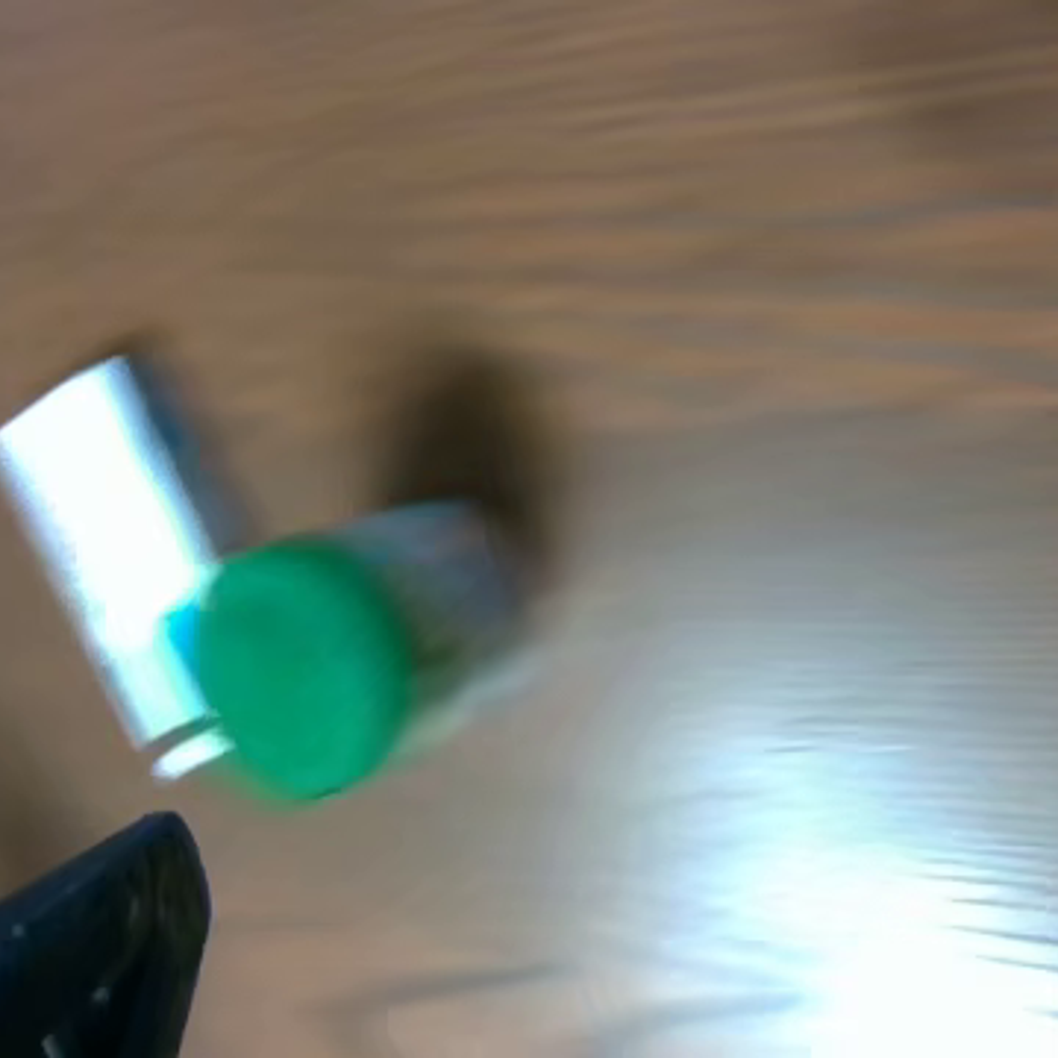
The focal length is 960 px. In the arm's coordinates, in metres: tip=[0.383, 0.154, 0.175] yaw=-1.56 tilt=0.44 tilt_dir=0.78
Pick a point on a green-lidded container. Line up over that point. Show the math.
Green-lidded container: at (354, 618)
Where the gripper would land: (870, 577)
Gap right in the picture ~ -0.113 m
Gap up in the picture ~ -0.004 m
Picture right, in the arm's axes = (cos(yaw), sin(yaw)) = (cos(-1.56), sin(-1.56)) = (0.011, -1.000)
Picture up, in the arm's axes = (-sin(yaw), cos(yaw)) = (1.000, 0.011)
Move = gap right * picture right + gap up * picture up = -0.113 * (0.011, -1.000) + (-0.004) * (1.000, 0.011) = (-0.005, 0.113) m
Target = tip + move = (0.383, 0.154) + (-0.005, 0.113) = (0.378, 0.267) m
Length of the move = sqrt((-0.005)**2 + 0.113**2) = 0.113 m
Lined up before moving (within 0.02 m)? 0.113 >= 0.02, so no
